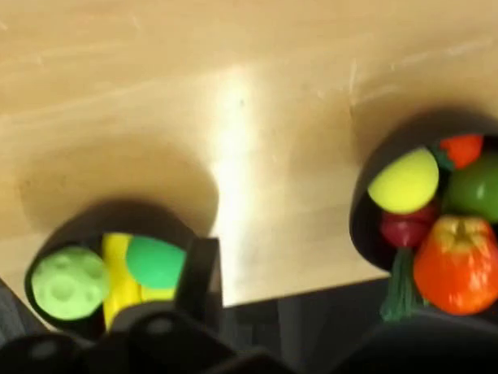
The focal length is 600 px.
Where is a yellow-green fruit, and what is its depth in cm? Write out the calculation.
Location: (404, 188)
Endpoints: (379, 206), (437, 162)
Apparent span = sqrt((437 - 379)^2 + (206 - 162)^2) = 73 px
Real span: about 5.8 cm
Depth = focal length * real span / apparent span = 600 * 5.8 / 73 = 47.7 cm
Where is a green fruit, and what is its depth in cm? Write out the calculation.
Location: (490, 181)
Endpoints: (479, 215), (496, 153)
Apparent span = sqrt((496 - 479)^2 + (215 - 153)^2) = 64 px
Real span: about 5.3 cm
Depth = focal length * real span / apparent span = 600 * 5.3 / 64 = 49.7 cm
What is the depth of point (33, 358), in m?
0.100
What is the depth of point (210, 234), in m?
0.579
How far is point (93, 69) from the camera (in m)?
0.442
